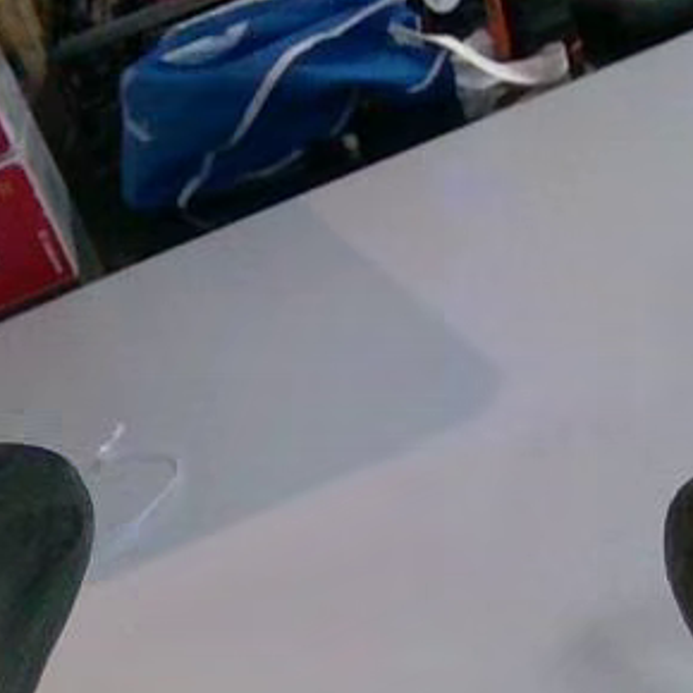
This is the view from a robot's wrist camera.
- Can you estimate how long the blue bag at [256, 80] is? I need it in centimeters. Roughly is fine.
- Approximately 27 centimeters.
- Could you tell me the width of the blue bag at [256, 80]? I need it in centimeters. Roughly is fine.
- About 14 centimeters.
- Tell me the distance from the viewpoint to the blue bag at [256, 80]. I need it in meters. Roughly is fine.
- About 0.78 meters.
